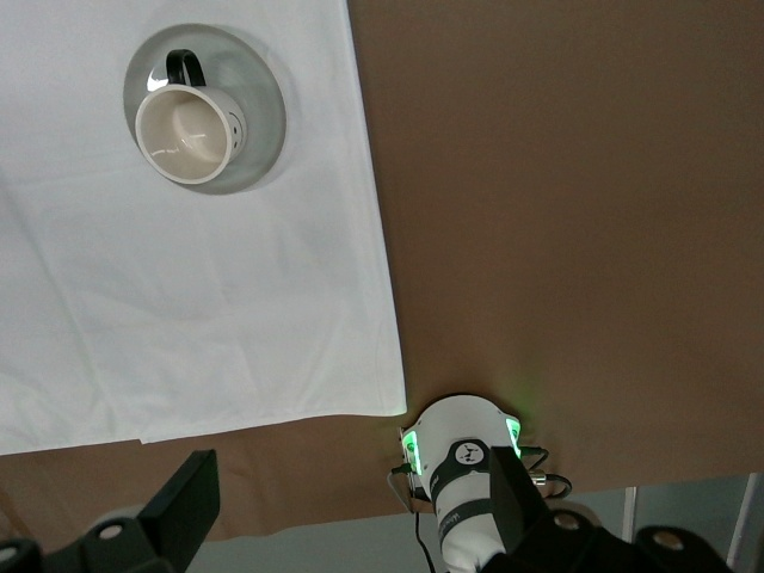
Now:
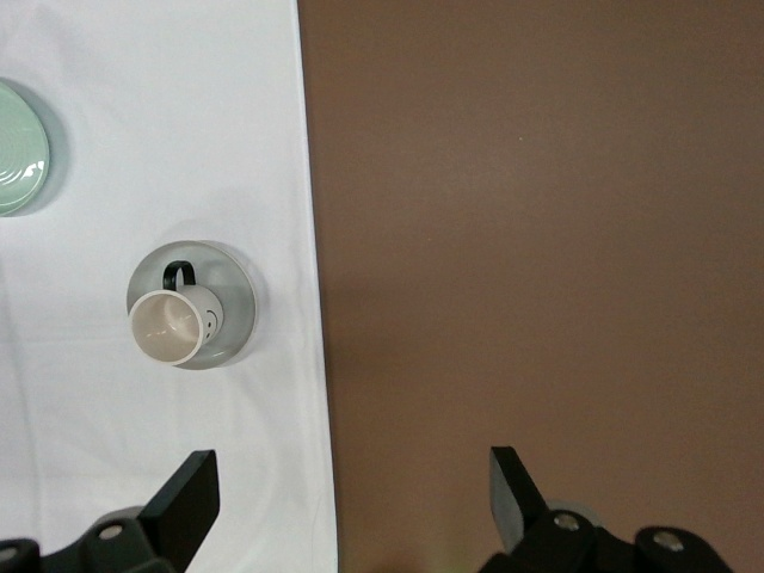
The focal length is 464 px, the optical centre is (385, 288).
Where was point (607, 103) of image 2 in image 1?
out of view
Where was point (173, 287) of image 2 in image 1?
[182, 83]
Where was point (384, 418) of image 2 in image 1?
[447, 228]
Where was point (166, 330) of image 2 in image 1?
[180, 147]
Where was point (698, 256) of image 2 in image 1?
out of view
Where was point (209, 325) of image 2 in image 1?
[235, 131]
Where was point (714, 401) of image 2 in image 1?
out of view
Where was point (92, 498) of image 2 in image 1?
[141, 348]
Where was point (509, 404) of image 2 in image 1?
[587, 197]
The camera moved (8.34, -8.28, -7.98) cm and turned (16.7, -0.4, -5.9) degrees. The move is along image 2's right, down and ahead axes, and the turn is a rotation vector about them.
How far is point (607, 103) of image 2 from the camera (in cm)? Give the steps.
Match in image 1: out of view, so can't triangulate
Depth by eye ≈ 59.5 cm
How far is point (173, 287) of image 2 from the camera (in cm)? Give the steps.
Match in image 1: (182, 83)
Lens distortion: small
Without the rotation = (182, 83) rotated by (-16.7, 0.4, 5.9) degrees = (216, 213)
Parallax in y = 213 − 287 = -74 px
Pixels from centre = 213 − 288 = -75 px
Depth = (focal length × move down − pixels from centre × move ahead) / parallax = (464 × (-8.28) − (-75) × (-7.98)) / (-74) = (-3841.92 − 598.5) / (-74) = -4440.42 / (-74) = 60.0 cm
